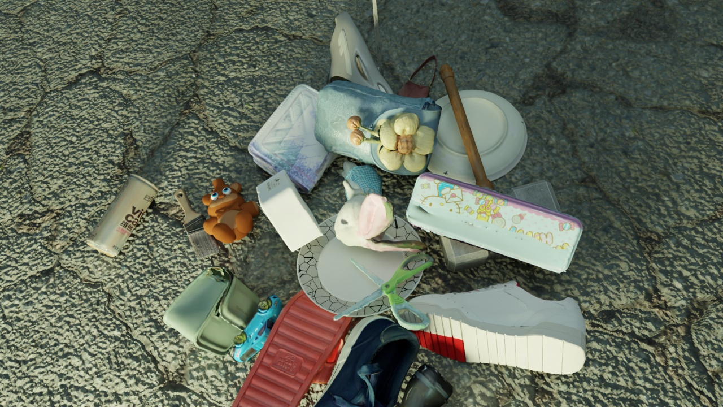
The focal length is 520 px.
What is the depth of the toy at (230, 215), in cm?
84.3
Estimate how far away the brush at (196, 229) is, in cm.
86.8
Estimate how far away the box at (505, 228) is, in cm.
66.9
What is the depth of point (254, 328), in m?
0.73
